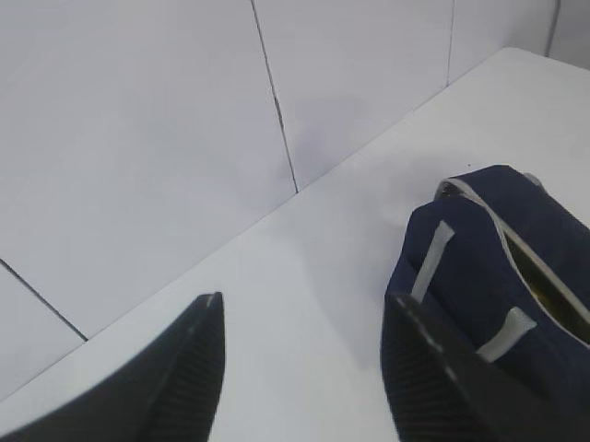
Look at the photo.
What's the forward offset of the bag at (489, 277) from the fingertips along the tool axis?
24.6 centimeters in the pointing direction.

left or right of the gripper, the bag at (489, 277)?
Should be right.

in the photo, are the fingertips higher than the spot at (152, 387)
Yes.

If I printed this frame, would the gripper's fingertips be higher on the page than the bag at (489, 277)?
No.

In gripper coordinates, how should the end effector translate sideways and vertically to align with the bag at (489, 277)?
It's 16.2 centimeters right and 12.2 centimeters down in the gripper's frame.

